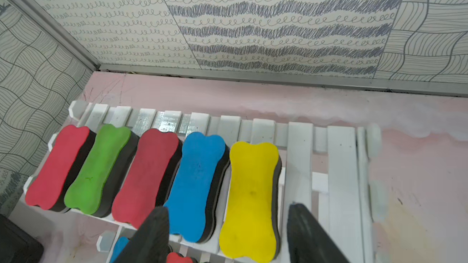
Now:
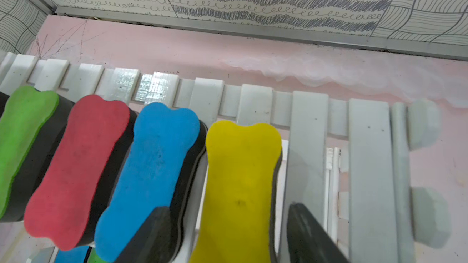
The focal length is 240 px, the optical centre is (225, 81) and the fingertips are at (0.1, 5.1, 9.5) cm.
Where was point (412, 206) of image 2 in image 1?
[370, 195]
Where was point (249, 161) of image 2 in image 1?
[258, 166]
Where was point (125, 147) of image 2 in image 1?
[176, 161]
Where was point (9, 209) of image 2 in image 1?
[100, 205]
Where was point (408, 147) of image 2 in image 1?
[367, 157]
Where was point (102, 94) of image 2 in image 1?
[158, 128]
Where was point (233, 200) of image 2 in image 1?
[247, 191]
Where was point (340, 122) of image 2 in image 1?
[322, 142]
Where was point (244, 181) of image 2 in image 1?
[254, 178]
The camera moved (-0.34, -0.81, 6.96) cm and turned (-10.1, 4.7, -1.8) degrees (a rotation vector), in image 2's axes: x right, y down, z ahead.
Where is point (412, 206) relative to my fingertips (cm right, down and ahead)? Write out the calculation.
Same point in image 1: (370, 195)
Lens distortion: small
Corrected for the turn = (370, 195) rotated by (10.1, -4.7, 1.8) degrees = (334, 147)
Parallax in x = 334 - 412 = -78 px
Pixels from centre = 334 - 225 = 109 px
Depth = (focal length · move right - pixels from centre · move ahead) / parallax = (240 · (-0.34) - 109 · 6.96) / (-78) = (-81.6 - 758.64) / (-78) = -840.24 / (-78) = 10.8 cm
Right of the camera ≈ 8.4 cm
Down from the camera ≈ 5.3 cm
From the fingertips = (right, down, depth) - fingertips = (8.4, 5.3, 10.8) - (0.1, 5.1, 9.5) = (8.3, 0.2, 1.3) cm
Would the fingertips close on that exact spot? no
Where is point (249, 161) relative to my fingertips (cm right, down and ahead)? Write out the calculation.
Same point in image 1: (258, 166)
Lens distortion: small
Corrected for the turn = (258, 166) rotated by (10.1, -4.7, 1.8) degrees = (235, 121)
Parallax in y = 121 - 161 = -40 px
Pixels from centre = 121 - 81 = 40 px
Depth = (focal length · move down - pixels from centre · move ahead) / parallax = (240 · (-0.81) - 40 · 6.96) / (-40) = (-194.4 - 278.4) / (-40) = -472.8 / (-40) = 11.8 cm
Right of the camera ≈ 1.2 cm
Down from the camera ≈ 3.7 cm
From the fingertips = (right, down, depth) - fingertips = (1.2, 3.7, 11.8) - (0.1, 5.1, 9.5) = (1.1, -1.4, 2.3) cm
Would the fingertips close on that exact spot? no
